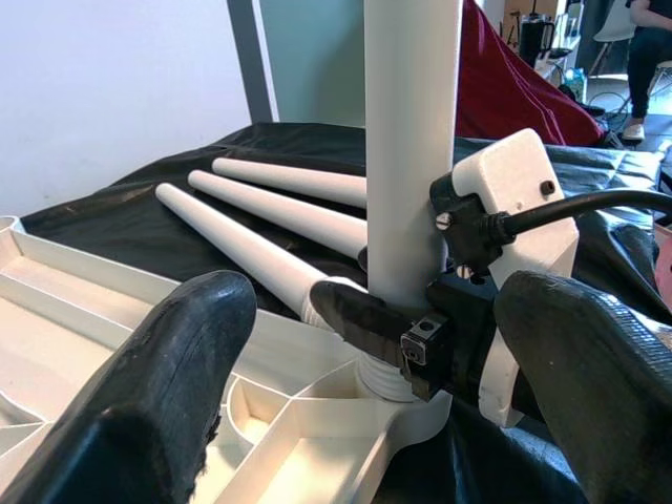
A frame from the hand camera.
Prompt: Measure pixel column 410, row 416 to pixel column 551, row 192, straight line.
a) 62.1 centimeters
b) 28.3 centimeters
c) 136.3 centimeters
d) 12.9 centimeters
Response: d

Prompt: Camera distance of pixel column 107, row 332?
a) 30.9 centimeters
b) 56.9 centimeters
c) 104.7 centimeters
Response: a

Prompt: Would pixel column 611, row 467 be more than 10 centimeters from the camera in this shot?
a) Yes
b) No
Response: b

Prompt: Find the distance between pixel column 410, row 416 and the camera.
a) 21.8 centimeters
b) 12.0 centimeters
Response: a

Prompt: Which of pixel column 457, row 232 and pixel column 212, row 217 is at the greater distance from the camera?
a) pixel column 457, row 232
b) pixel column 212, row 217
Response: b

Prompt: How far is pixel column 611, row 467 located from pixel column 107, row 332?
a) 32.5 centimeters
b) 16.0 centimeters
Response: a

